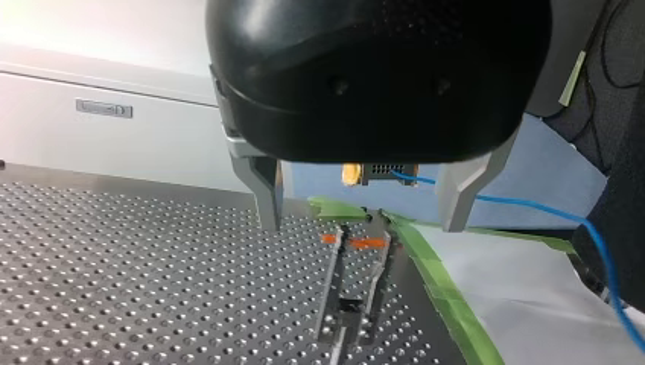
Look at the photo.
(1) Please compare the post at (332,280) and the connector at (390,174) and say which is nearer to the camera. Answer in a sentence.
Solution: In the comparison between the post at (332,280) and the connector at (390,174), the closer to the camera is the post.
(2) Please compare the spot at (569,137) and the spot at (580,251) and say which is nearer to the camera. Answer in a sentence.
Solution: In the comparison between the spot at (569,137) and the spot at (580,251), the closer to the camera is the spot at (580,251).
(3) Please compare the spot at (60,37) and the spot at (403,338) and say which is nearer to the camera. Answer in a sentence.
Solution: In the comparison between the spot at (60,37) and the spot at (403,338), the closer to the camera is the spot at (403,338).
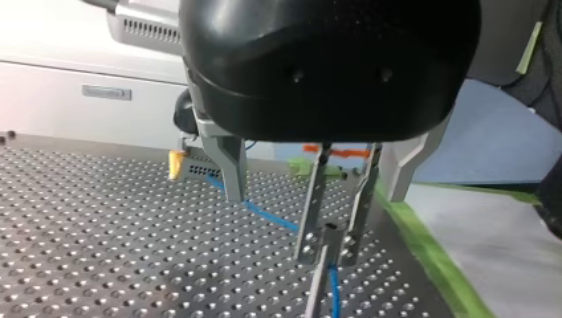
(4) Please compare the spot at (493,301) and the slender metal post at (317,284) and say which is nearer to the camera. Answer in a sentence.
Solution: In the comparison between the spot at (493,301) and the slender metal post at (317,284), the closer to the camera is the slender metal post at (317,284).
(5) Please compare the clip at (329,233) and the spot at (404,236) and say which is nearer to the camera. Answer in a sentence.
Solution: In the comparison between the clip at (329,233) and the spot at (404,236), the closer to the camera is the clip at (329,233).
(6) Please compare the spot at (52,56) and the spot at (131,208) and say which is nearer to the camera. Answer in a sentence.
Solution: In the comparison between the spot at (52,56) and the spot at (131,208), the closer to the camera is the spot at (131,208).
